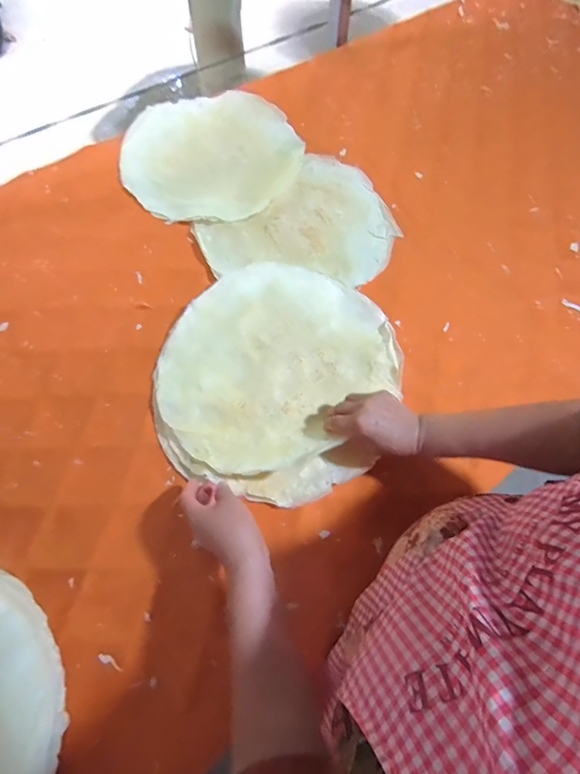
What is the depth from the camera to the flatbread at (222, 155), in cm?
84.6
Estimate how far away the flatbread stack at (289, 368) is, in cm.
62.9
